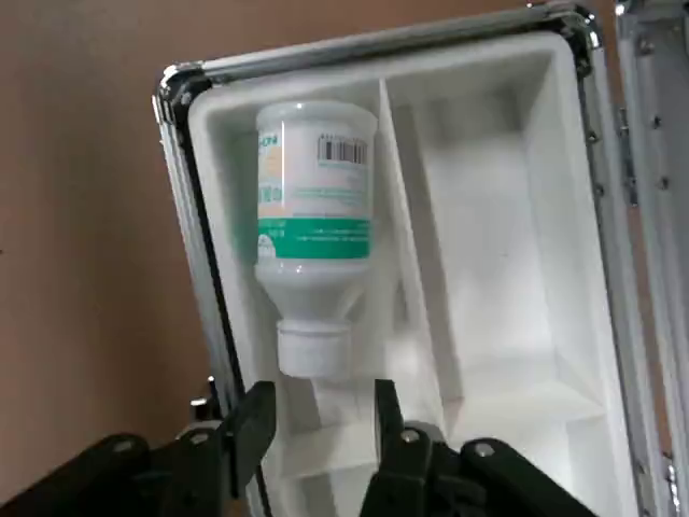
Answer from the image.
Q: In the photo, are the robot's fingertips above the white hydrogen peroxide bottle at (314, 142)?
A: No
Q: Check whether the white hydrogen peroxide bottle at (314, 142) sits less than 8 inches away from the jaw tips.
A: Yes
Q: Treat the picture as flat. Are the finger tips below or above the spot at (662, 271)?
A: Below
